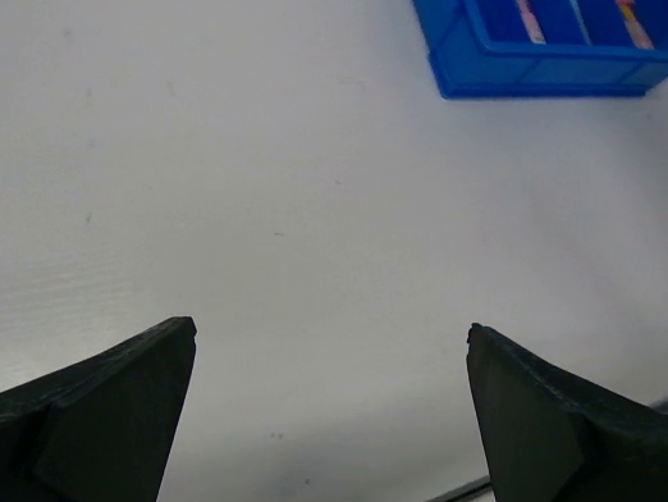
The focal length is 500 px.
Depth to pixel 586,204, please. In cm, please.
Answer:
Looks like 56.2 centimeters.
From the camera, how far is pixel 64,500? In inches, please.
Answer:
Looks like 3.3 inches.
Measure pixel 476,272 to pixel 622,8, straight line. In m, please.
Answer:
approx 0.453 meters
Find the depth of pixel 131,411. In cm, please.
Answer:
Around 10.8 centimeters.
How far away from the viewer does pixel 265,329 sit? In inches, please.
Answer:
Pixel 265,329 sits about 15.4 inches away.
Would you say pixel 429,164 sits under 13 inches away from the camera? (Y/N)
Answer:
N
